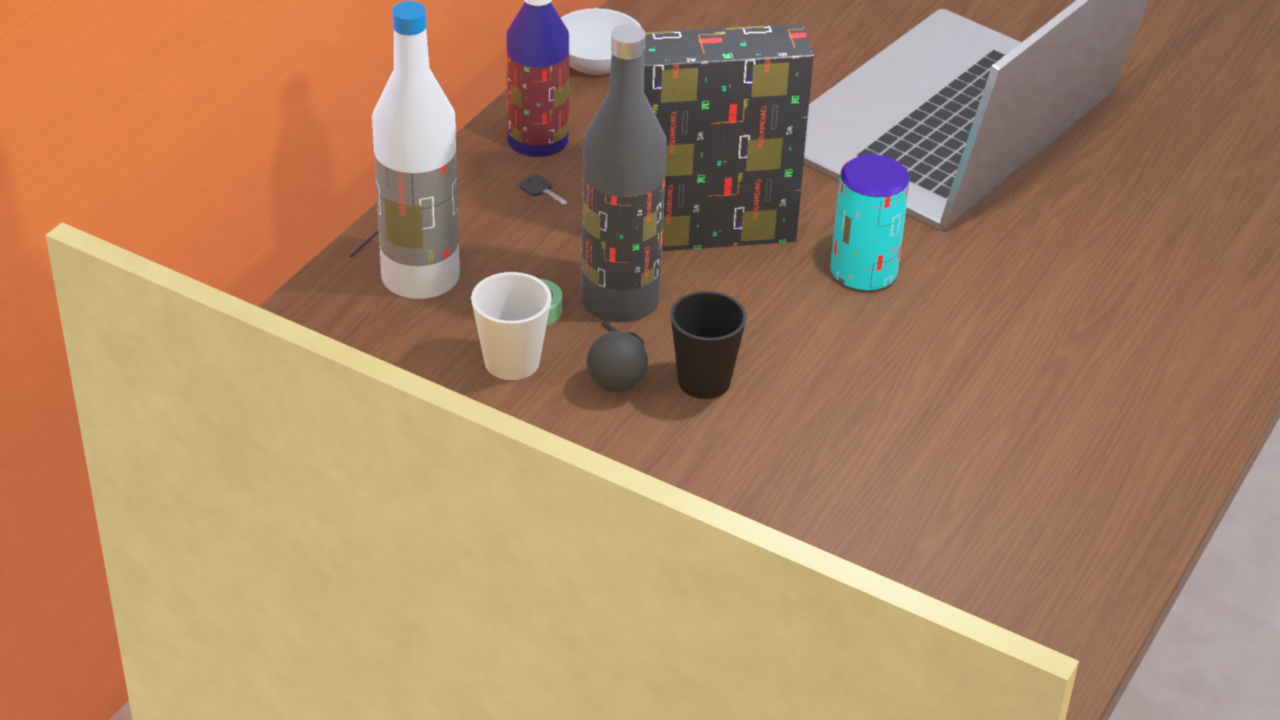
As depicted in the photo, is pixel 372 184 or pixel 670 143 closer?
pixel 670 143

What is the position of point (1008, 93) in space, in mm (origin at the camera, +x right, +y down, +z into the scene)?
(356, -257, 2218)

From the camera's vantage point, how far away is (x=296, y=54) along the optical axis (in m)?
2.637

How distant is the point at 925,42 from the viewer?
2.549 metres

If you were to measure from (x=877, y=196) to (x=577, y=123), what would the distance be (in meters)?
0.412

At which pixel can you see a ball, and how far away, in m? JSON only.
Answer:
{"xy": [617, 361], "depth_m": 2.077}

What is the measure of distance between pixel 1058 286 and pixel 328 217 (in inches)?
38.88

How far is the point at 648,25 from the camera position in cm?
258.1

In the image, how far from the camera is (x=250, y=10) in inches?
99.41

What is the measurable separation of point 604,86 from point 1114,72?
0.549 meters

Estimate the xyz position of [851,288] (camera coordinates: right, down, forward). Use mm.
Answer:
(206, -70, 2240)

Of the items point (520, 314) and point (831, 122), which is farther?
point (831, 122)

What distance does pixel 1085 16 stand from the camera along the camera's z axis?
2274mm

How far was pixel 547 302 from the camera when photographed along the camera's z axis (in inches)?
82.23

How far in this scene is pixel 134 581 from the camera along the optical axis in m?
2.132

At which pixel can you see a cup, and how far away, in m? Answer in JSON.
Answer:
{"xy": [706, 341], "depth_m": 2.053}

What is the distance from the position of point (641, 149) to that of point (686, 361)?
196mm

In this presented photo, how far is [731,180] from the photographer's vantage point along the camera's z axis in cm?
222.9
